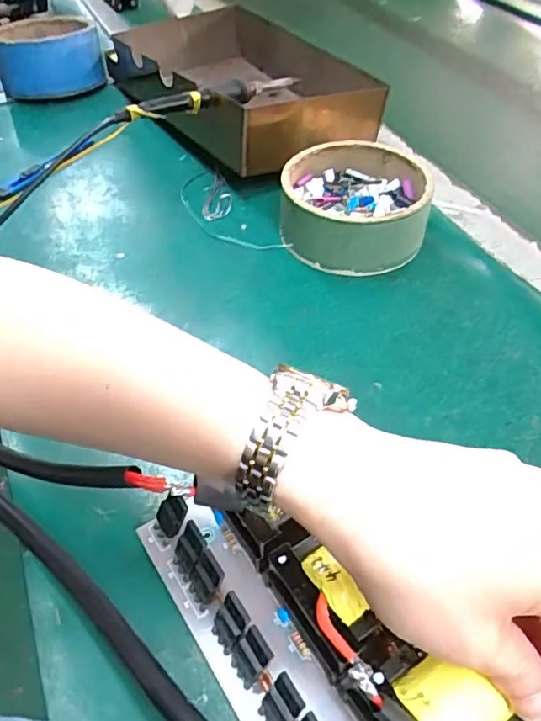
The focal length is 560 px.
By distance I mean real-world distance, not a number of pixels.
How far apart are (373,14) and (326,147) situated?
498mm

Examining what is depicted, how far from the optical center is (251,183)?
0.528 meters

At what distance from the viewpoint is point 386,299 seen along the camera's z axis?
1.402ft

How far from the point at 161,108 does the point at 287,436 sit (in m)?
0.397

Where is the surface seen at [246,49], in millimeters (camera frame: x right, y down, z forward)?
(-29, -387, 695)

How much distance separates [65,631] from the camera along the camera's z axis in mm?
272

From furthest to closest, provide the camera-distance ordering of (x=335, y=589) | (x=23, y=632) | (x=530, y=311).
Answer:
(x=23, y=632)
(x=530, y=311)
(x=335, y=589)

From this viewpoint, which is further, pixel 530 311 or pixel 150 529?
pixel 530 311

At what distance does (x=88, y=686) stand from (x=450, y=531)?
18.7 cm

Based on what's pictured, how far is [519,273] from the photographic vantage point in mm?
443

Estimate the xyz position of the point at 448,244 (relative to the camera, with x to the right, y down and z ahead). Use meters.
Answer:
(0.149, -0.097, 0.466)

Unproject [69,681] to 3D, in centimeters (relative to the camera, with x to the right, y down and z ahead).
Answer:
(-9.2, 14.7, 25.7)

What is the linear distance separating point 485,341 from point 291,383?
0.249m

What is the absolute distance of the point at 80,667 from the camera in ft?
0.860

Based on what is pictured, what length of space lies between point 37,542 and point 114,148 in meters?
0.412

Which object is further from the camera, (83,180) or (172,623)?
(83,180)

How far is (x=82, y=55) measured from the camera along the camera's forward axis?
645 millimetres

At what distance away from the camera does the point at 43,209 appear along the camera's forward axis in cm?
51.2

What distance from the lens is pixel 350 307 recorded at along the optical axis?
422 millimetres

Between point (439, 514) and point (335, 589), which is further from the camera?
point (335, 589)

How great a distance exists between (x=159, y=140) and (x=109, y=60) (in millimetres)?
178

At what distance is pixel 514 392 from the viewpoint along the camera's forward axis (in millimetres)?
364

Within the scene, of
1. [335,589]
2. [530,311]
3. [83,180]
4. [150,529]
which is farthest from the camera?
[83,180]
